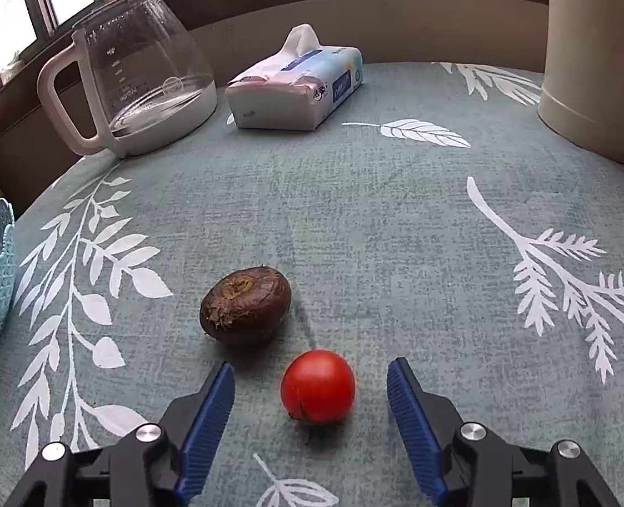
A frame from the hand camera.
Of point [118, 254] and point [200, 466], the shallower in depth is point [200, 466].
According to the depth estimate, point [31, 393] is 14.6 centimeters from the camera.
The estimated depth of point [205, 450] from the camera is 7.7 centimeters.
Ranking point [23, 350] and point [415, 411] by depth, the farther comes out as point [23, 350].
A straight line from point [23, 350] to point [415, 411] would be 25.3 centimeters long.
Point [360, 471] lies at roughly 10.3 centimeters from the camera.
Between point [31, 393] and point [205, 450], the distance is 16.5 centimeters.
